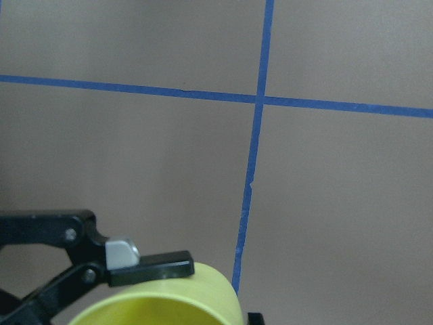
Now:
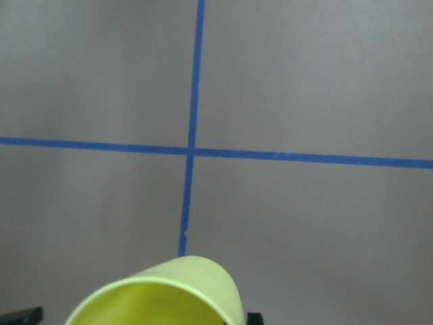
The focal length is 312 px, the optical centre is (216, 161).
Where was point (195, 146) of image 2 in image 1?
[265, 94]
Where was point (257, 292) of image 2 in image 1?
[325, 251]
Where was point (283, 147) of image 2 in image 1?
[364, 98]
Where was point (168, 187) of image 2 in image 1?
[234, 137]
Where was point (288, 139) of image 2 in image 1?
[371, 89]
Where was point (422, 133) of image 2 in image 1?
out of view
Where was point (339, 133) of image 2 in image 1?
[430, 84]
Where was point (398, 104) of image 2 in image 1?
out of view
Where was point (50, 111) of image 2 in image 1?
[109, 53]
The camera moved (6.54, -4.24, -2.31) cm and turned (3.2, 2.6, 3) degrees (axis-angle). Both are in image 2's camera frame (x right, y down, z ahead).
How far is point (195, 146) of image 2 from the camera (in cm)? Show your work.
Match in image 1: (265, 94)
Lens distortion: small
Corrected for the turn = (265, 94) rotated by (-3.2, -2.6, -3) degrees = (247, 110)
Shift in x = 247 - 195 = 52 px
Pixels from centre = 247 - 216 = 31 px
Depth = (focal length · move right - pixels from centre · move ahead) / shift = (312 · 6.54 - 31 · (-2.31)) / 52 = (2040.48 - (-71.61)) / 52 = 2112.09 / 52 = 40.6 cm
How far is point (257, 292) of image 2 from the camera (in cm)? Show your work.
Match in image 1: (325, 251)
Lens distortion: small
Corrected for the turn = (325, 251) rotated by (-3.2, -2.6, -3) degrees = (316, 263)
Shift in x = 316 - 257 = 59 px
Pixels from centre = 316 - 216 = 100 px
Depth = (focal length · move right - pixels from centre · move ahead) / shift = (312 · 6.54 - 100 · (-2.31)) / 59 = (2040.48 - (-231)) / 59 = 2271.48 / 59 = 38.5 cm
